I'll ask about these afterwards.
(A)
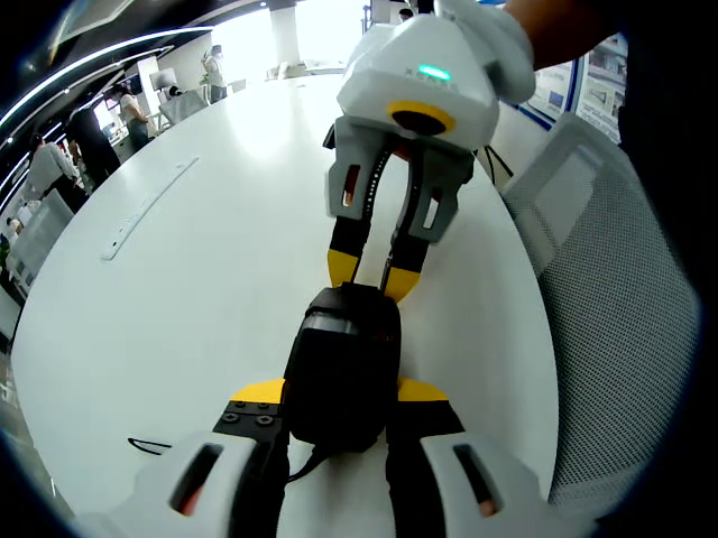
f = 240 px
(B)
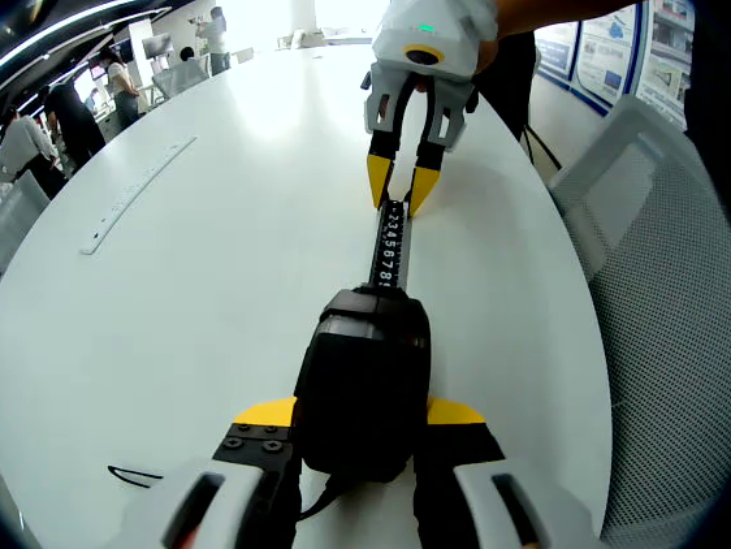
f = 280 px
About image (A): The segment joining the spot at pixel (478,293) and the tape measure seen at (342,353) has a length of 168 mm.
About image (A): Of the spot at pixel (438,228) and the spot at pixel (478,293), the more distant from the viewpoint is the spot at pixel (478,293).
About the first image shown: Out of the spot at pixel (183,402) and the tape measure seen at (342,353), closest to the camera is the tape measure seen at (342,353).
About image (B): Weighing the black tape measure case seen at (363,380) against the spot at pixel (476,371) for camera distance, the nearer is the black tape measure case seen at (363,380).
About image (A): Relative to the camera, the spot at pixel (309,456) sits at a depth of 121 mm.
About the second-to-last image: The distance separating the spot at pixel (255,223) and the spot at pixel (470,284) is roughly 243 mm.
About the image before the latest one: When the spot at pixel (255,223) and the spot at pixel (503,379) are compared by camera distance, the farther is the spot at pixel (255,223).
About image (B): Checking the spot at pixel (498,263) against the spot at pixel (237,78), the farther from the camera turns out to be the spot at pixel (237,78).
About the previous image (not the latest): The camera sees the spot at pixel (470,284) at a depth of 203 mm.
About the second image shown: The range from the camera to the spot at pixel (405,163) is 309 mm.
